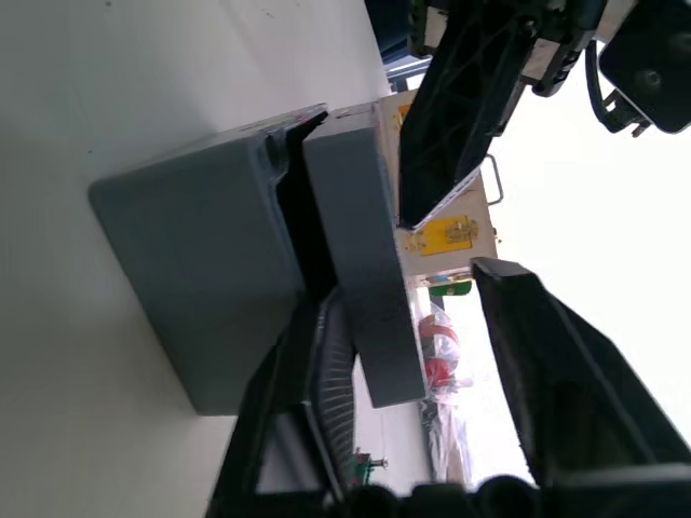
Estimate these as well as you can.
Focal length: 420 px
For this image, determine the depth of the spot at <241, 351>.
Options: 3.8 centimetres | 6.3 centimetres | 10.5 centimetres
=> 10.5 centimetres
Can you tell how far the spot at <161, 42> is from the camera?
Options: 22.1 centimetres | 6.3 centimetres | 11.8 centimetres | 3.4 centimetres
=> 11.8 centimetres
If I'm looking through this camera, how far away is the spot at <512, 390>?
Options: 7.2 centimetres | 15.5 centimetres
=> 7.2 centimetres
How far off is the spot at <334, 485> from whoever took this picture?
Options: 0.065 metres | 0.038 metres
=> 0.065 metres
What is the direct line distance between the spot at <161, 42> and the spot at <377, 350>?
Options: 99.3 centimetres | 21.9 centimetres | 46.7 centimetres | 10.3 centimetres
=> 10.3 centimetres
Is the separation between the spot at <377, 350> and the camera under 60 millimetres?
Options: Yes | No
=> No
